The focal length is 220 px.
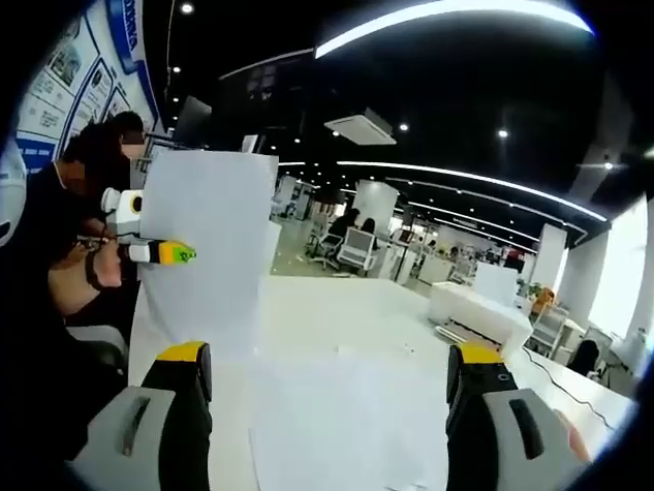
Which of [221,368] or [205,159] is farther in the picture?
[221,368]

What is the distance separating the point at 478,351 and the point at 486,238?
6364 mm

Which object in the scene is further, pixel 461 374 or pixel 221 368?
pixel 221 368

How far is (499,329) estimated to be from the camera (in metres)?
0.517

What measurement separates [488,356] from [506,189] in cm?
537.6

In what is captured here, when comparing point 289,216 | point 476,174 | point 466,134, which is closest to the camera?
point 466,134

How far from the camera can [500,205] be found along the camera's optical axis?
426.6 centimetres

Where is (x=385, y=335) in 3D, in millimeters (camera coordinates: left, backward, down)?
(-162, -550, 248)

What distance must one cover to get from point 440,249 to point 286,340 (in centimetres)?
563.9

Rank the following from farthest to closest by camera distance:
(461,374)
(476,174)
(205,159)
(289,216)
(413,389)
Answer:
(289,216) → (476,174) → (413,389) → (205,159) → (461,374)

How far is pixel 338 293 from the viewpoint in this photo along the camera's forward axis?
79.1 centimetres

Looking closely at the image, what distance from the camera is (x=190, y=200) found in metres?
0.226

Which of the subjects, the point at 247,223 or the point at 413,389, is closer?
the point at 247,223

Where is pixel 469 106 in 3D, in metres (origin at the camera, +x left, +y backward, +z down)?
(-1.784, -1.876, -1.755)

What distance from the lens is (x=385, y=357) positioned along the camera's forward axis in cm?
44.2

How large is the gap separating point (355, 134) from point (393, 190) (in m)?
2.651

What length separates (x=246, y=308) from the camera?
10.05 inches

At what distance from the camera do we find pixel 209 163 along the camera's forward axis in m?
0.219

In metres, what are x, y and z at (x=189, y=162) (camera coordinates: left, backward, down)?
(0.173, -0.220, -0.105)

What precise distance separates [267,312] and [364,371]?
267 mm

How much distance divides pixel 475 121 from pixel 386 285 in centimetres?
275.1

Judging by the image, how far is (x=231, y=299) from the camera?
0.250 metres

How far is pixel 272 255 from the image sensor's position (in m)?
2.252
